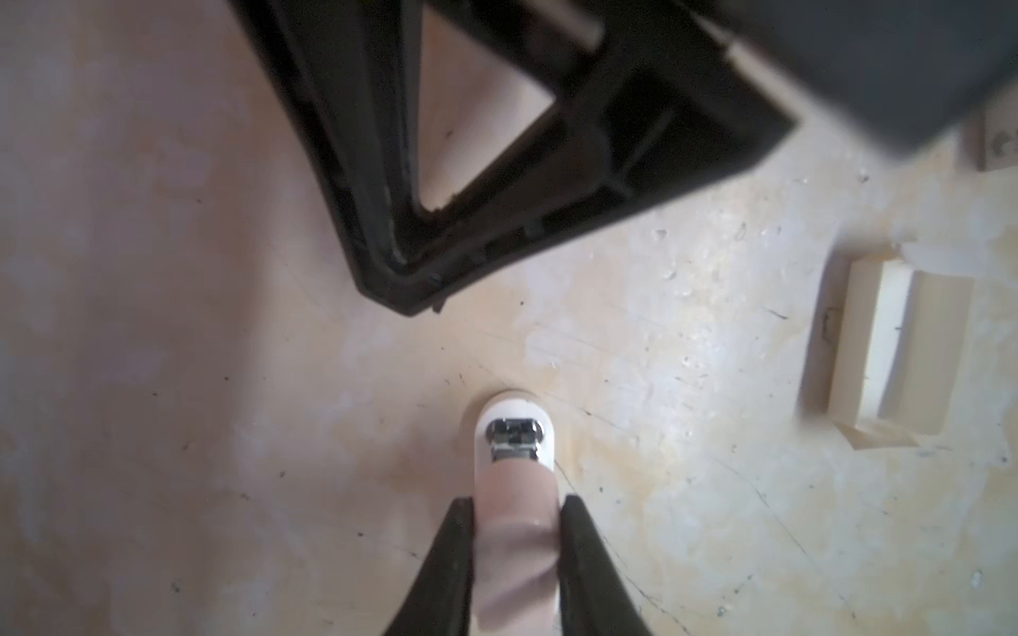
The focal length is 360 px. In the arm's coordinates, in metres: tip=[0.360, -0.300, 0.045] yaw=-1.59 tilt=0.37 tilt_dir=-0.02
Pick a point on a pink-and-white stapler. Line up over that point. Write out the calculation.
Pink-and-white stapler: at (515, 440)
Going straight down, the gripper lands at: (514, 521)
Error right in the picture ≈ 0.000 m
Error up in the picture ≈ 0.014 m
Picture right, in the arm's axes = (cos(yaw), sin(yaw)) = (cos(-1.59), sin(-1.59)) = (-0.019, -1.000)
Picture up, in the arm's axes = (-sin(yaw), cos(yaw)) = (1.000, -0.019)
Move = error right * picture right + error up * picture up = 0.000 * (-0.019, -1.000) + 0.014 * (1.000, -0.019) = (0.014, 0.000) m
New position = tip + move = (0.360, -0.300) + (0.014, 0.000) = (0.374, -0.300) m
Distance to move = sqrt(0.014^2 + 0.000^2) = 0.014 m
Lined up before the move (within 0.02 m)? 0.014 < 0.02, so yes
